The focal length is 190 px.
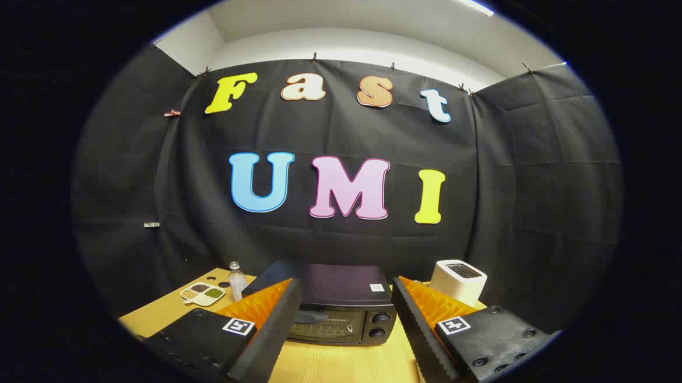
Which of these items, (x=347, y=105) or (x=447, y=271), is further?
(x=347, y=105)

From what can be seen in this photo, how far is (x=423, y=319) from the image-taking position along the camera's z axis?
6.9 cm

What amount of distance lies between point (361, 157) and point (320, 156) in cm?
18.6

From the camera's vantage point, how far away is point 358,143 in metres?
0.870

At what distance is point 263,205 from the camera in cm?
80.9

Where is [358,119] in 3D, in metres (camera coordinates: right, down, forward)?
(0.085, -0.411, 0.886)

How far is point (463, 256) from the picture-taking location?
86.4 centimetres

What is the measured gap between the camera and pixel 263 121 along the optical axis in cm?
84.0

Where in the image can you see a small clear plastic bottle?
(237, 280)

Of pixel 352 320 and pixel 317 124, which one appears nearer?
pixel 352 320

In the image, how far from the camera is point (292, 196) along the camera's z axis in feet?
2.705

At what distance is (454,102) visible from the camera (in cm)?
98.6

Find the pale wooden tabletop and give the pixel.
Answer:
(340, 369)

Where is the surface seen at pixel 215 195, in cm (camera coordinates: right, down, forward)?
(-60.4, 1.1, 77.7)

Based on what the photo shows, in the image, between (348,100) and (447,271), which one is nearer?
(447,271)

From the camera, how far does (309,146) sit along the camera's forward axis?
0.852m

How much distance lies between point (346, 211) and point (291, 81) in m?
0.869

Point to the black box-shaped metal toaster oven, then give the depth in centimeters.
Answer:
(334,303), 29.5 centimeters

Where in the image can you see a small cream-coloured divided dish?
(202,293)

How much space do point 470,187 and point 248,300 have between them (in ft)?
3.779

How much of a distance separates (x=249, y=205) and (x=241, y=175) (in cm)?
17.0

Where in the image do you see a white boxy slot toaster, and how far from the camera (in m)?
(459, 281), 0.423 m
